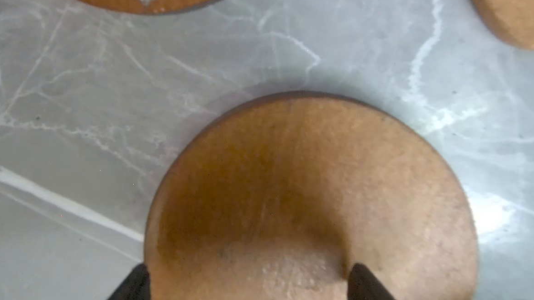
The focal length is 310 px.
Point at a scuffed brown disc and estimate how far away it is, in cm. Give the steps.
Pixel: (308, 188)
Endpoints: (145, 240), (476, 240)
Apparent span = 476 − 145 = 331 px
Real span ≈ 10.6 cm
Distance from the camera = focal length × real span ÷ apparent span = 310 × 10.6 ÷ 331 = 9.9 cm
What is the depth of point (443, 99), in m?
0.098
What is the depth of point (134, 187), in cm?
11.3
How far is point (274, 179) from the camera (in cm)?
9.6
